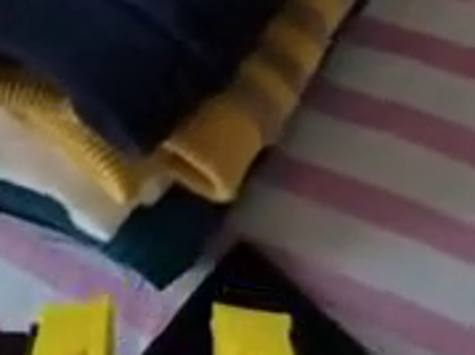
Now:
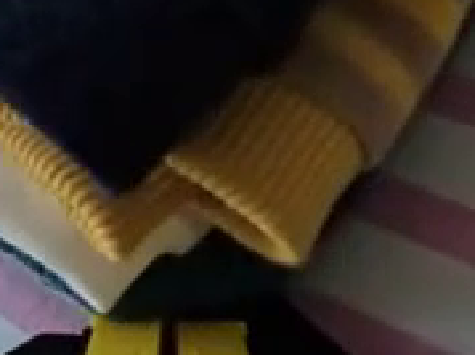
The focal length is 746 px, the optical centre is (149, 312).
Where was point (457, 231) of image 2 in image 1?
[322, 186]
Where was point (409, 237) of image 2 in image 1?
[290, 190]
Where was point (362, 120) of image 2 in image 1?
[263, 117]
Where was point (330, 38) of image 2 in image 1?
[249, 72]
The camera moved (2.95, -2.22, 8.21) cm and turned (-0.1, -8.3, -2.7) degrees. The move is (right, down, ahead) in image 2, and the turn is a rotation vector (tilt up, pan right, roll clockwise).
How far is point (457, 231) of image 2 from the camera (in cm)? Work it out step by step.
In image 1: (322, 186)
Lens distortion: too large to triangulate
Depth by eye ≈ 17.2 cm
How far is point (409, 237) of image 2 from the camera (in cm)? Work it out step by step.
In image 1: (290, 190)
Lens distortion: too large to triangulate
Depth by eye ≈ 17.6 cm
